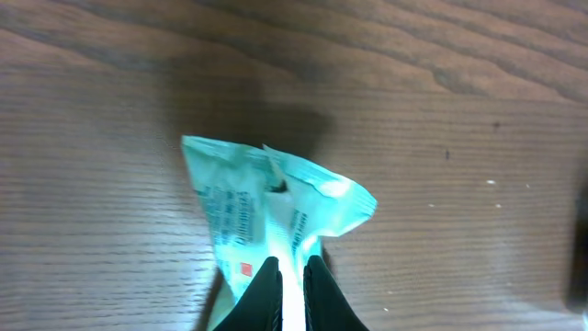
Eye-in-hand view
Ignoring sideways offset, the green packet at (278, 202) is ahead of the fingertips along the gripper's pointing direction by 1.3 inches.
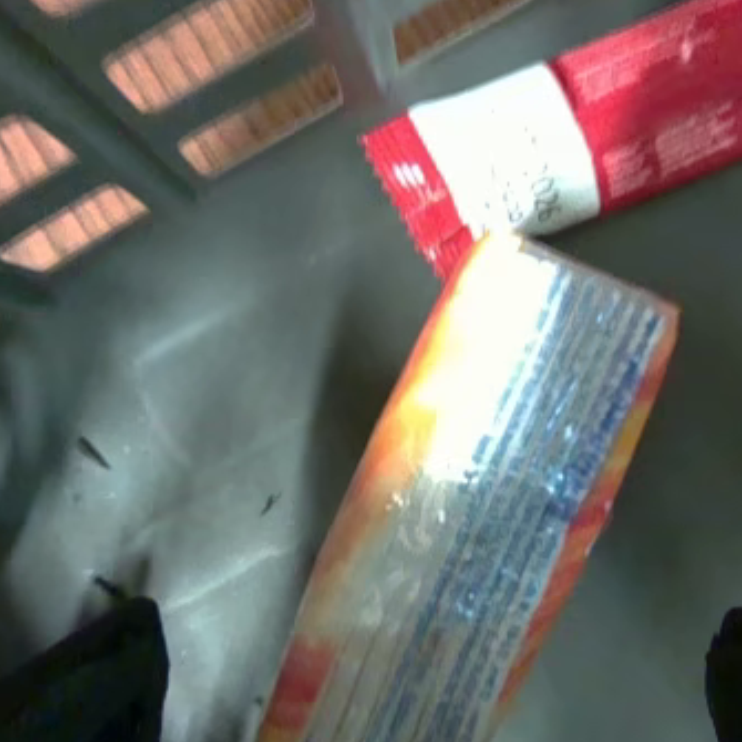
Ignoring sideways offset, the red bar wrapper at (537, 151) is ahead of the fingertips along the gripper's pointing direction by 2.4 inches.
